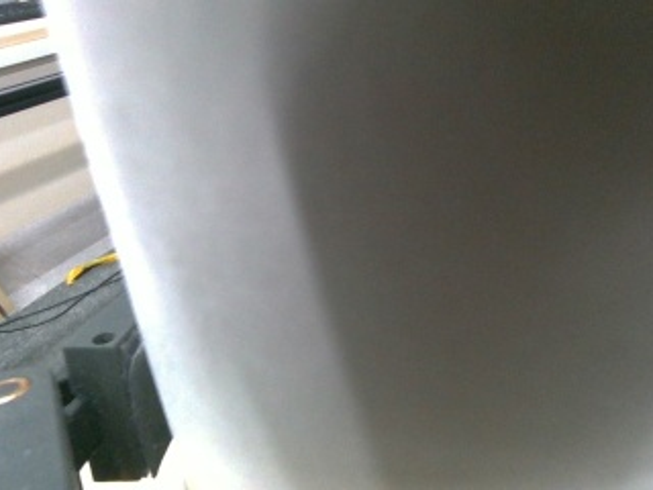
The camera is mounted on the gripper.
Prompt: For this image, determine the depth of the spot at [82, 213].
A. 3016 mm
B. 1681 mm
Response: B

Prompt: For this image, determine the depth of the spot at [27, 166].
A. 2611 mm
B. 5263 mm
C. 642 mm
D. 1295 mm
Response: D

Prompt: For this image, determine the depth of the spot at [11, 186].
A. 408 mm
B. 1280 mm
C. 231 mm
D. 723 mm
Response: B

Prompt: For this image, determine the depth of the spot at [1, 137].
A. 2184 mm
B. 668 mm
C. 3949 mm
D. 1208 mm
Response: D

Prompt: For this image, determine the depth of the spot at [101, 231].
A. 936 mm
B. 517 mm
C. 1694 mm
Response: C

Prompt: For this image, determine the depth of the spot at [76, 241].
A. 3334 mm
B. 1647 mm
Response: B

